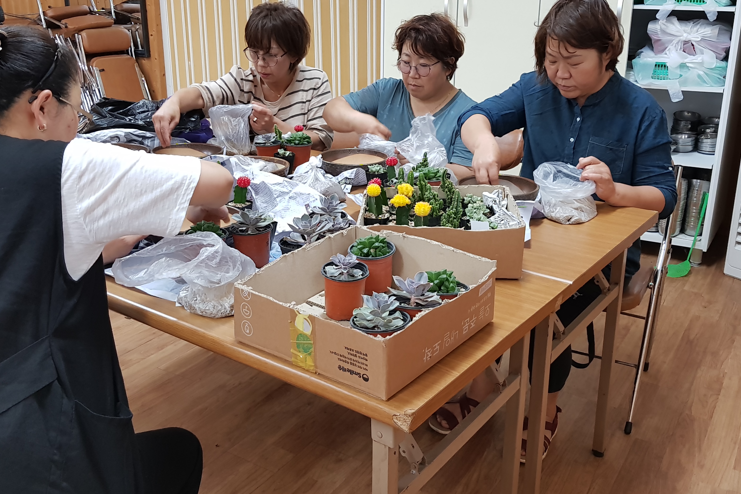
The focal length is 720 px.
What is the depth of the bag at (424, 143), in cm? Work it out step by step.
Endpoints: (429, 113), (429, 166)
True size ≈ 16.4 cm
Size in pixels = 166 − 113 = 53 px
Distance = focal length × true size ÷ size in pixels = 720 × 16.4 ÷ 53 = 222.8 cm
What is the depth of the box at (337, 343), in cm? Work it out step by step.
Endpoints: (259, 271), (467, 339)
True size ≈ 37.5 cm
Size in pixels = √((467 − 259)² + (339 − 271)²) = 219 px
Distance = focal length × true size ÷ size in pixels = 720 × 37.5 ÷ 219 = 123.3 cm
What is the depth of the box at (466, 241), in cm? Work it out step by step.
Endpoints: (376, 225), (517, 279)
True size ≈ 33.9 cm
Size in pixels = √((517 − 376)² + (279 − 225)²) = 151 px
Distance = focal length × true size ÷ size in pixels = 720 × 33.9 ÷ 151 = 161.6 cm
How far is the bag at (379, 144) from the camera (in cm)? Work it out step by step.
Endpoints: (359, 139), (395, 149)
True size ≈ 12.5 cm
Size in pixels = √((395 − 359)² + (149 − 139)²) = 37 px
Distance = focal length × true size ÷ size in pixels = 720 × 12.5 ÷ 37 = 243.2 cm
